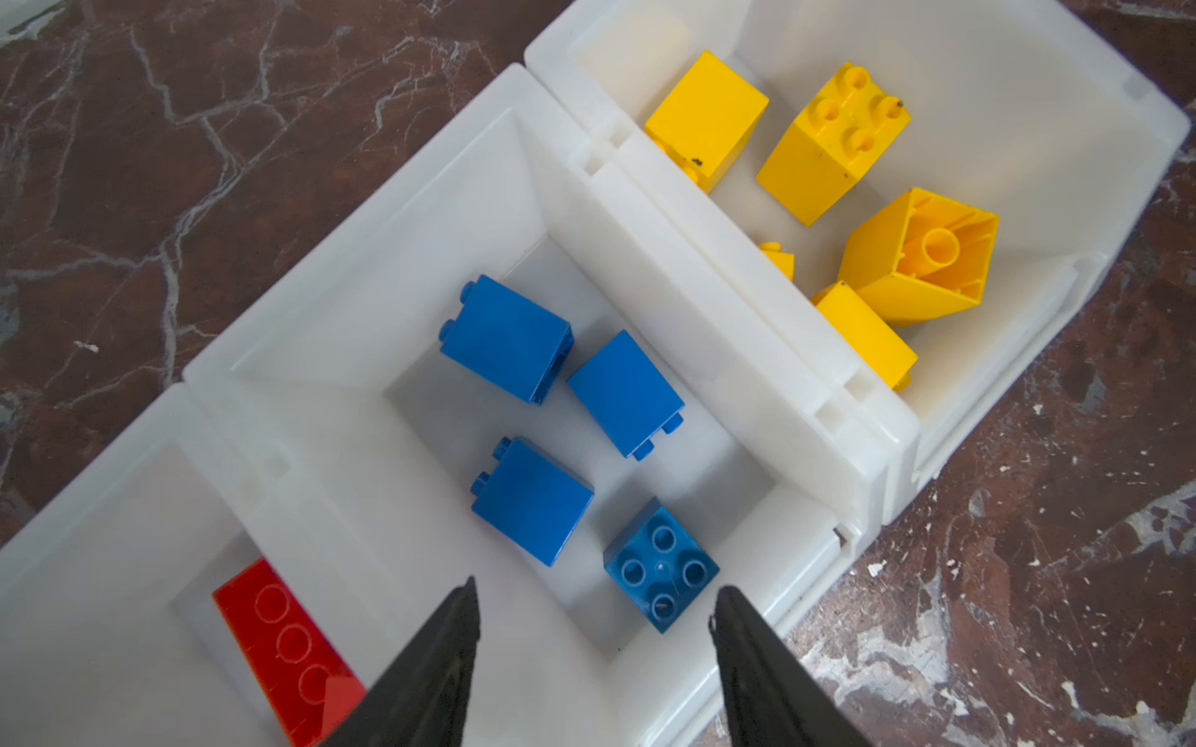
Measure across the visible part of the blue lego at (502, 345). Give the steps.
Real size ≈ 3.2 cm
Opposite edges: (484, 378), (528, 299)
Size in the image = sqrt((528 - 484)^2 + (378 - 299)^2) = 90 px
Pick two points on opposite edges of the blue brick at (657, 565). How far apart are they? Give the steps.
Real size ≈ 3.2 cm
Opposite edges: (626, 594), (690, 536)
Size in the image = sqrt((690 - 626)^2 + (594 - 536)^2) = 86 px
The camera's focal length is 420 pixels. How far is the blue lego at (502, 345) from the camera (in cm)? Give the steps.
Distance from the camera = focal length * real size / size in the image = 420 * 3.2 / 90 = 14.9 cm
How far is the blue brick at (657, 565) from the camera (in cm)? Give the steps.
Distance from the camera = focal length * real size / size in the image = 420 * 3.2 / 86 = 15.6 cm
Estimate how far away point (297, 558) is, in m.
0.11
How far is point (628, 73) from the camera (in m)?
0.14
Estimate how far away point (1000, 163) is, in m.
0.15
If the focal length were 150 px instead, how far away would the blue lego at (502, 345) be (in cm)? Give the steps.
Distance from the camera = focal length * real size / size in the image = 150 * 3.2 / 90 = 5.3 cm
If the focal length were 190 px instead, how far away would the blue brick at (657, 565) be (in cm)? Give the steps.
Distance from the camera = focal length * real size / size in the image = 190 * 3.2 / 86 = 7.1 cm
